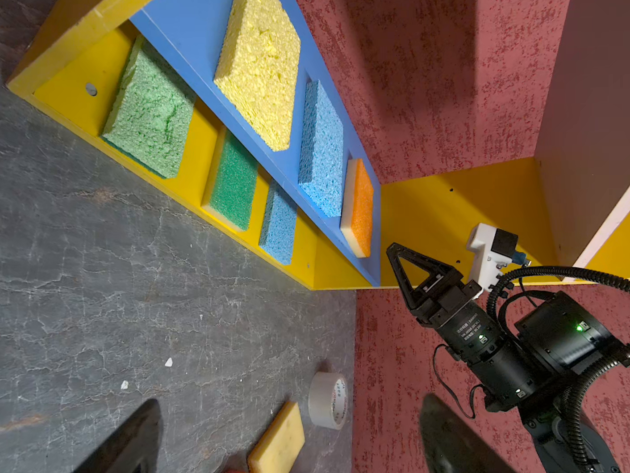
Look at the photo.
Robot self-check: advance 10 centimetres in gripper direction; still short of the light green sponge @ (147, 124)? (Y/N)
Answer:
Y
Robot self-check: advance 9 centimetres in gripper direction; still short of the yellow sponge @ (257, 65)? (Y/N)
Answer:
Y
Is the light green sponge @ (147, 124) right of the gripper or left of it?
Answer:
left
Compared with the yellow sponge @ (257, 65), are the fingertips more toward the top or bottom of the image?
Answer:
bottom
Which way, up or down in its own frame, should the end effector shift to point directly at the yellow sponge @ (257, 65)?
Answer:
up
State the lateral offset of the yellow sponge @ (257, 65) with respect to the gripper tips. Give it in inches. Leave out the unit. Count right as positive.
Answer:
-0.9
